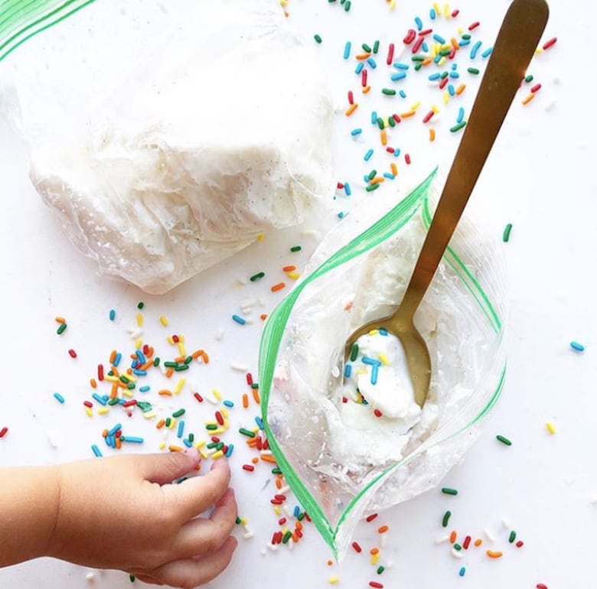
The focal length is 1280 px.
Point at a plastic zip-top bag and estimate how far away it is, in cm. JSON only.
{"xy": [318, 380], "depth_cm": 52.3}
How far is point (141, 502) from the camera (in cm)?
52.4
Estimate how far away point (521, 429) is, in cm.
54.3
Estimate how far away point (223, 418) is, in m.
0.551
